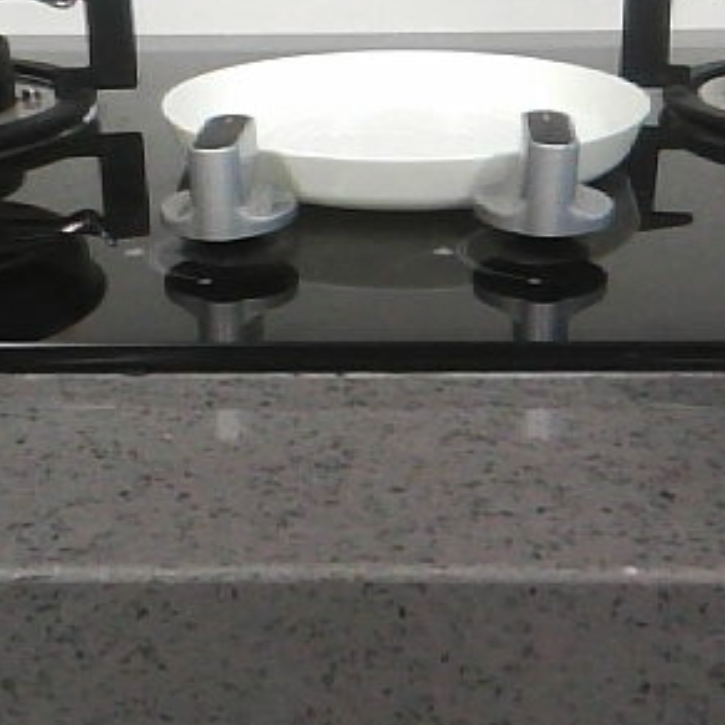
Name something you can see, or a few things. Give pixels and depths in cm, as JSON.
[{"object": "white plate", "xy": [417, 140], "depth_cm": 27.2}, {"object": "black glass cooktop", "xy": [133, 250], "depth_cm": 83.7}, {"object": "left black pan support", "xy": [56, 138], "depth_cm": 49.2}]
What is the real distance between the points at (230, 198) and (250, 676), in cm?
15.3
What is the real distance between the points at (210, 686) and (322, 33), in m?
0.612
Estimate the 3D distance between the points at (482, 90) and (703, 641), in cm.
35.2
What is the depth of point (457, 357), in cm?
31.0
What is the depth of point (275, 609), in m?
0.234
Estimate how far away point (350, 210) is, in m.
0.401
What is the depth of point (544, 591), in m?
0.231
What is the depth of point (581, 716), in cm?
24.3
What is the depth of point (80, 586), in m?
0.232
